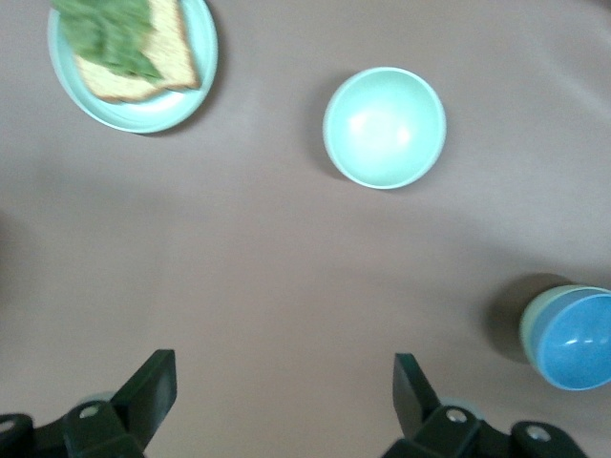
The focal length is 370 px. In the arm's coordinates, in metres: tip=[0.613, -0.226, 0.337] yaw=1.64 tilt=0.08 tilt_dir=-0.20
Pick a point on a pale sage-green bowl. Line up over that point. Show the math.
Pale sage-green bowl: at (532, 322)
Spot straight below the gripper: (306, 238)
Error right in the picture ≈ 0.284 m
Error up in the picture ≈ -0.105 m
Picture right, in the arm's axes = (cos(yaw), sin(yaw)) = (cos(1.64), sin(1.64)) = (-0.069, 0.998)
Picture up, in the arm's axes = (-sin(yaw), cos(yaw)) = (-0.998, -0.069)
Move = error right × picture right + error up × picture up = 0.284 × (-0.069, 0.998) + (-0.105) × (-0.998, -0.069) = (0.085, 0.291) m
Goal = tip + move = (0.613, -0.226) + (0.085, 0.291) = (0.698, 0.065) m
Length of the move = √(0.085² + 0.291²) = 0.303 m
Lined up to begin with (within 0.02 m)? 0.303 ≥ 0.02, so no
